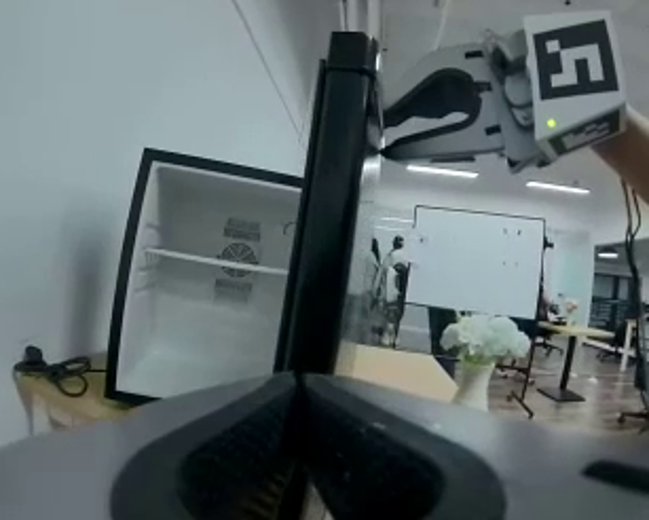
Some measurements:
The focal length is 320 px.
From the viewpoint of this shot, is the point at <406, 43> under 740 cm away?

Yes.

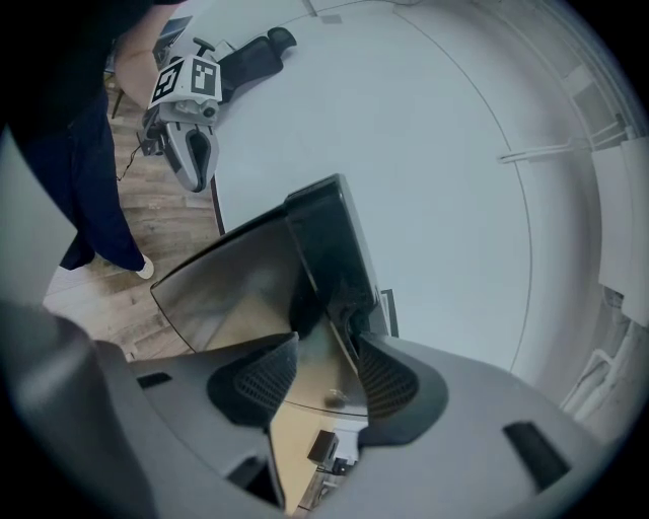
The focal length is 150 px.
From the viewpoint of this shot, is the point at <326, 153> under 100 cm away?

Yes.

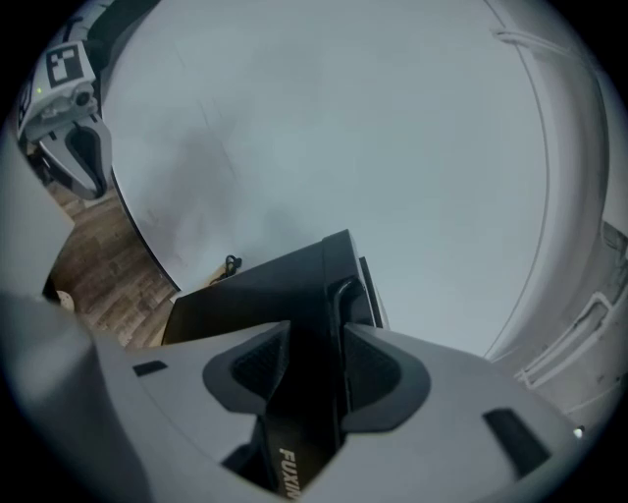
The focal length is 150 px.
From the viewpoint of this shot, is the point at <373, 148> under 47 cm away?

Yes.

